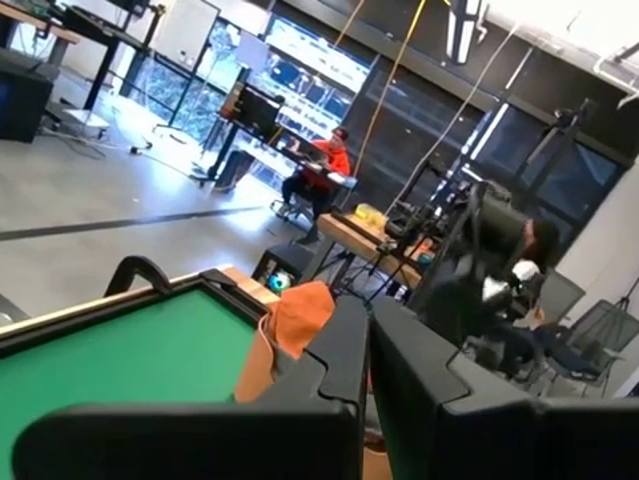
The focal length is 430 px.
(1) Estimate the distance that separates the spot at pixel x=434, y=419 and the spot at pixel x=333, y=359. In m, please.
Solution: 0.019 m.
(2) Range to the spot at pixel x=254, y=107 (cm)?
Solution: 462.8 cm.
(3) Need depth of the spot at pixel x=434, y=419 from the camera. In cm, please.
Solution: 5.9 cm.
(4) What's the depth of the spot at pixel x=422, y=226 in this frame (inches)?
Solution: 89.2 in.
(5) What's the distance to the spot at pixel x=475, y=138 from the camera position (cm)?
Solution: 446.9 cm.
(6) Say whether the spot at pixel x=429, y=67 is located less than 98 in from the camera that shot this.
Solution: Nope.
